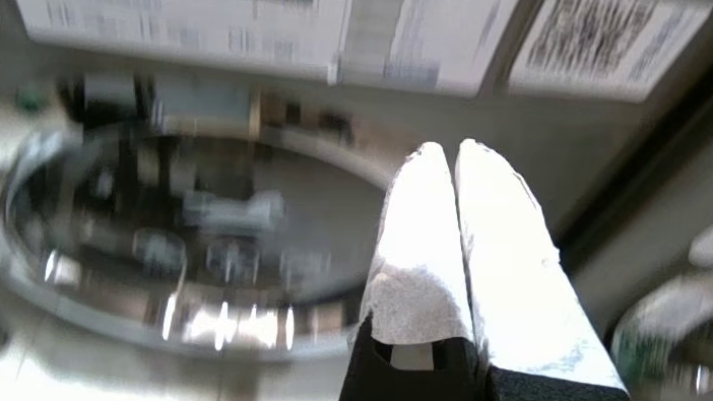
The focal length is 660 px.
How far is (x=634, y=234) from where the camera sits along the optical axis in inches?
25.25

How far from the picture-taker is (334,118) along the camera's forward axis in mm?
490

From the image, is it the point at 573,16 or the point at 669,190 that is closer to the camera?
the point at 573,16

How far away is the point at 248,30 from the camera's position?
40.3 cm

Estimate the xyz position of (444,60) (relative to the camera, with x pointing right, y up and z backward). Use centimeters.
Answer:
(5.7, 9.0, -42.2)

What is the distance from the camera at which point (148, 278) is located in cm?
78.8

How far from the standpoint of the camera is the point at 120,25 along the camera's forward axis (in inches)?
16.06

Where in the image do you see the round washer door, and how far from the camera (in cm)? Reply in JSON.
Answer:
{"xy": [172, 239], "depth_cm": 69.3}

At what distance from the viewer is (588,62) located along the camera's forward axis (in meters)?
0.428

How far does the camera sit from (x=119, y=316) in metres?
0.837

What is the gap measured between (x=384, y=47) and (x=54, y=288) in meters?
0.550

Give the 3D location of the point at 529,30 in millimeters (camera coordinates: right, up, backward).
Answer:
(107, 104, -400)

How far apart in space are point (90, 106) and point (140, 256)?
281 mm

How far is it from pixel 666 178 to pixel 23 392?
1.091 meters

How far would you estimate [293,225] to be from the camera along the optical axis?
670mm

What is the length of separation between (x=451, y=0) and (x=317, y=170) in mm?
241

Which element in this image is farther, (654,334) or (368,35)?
(654,334)

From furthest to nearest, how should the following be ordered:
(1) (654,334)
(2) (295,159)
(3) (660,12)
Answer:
1. (1) (654,334)
2. (2) (295,159)
3. (3) (660,12)
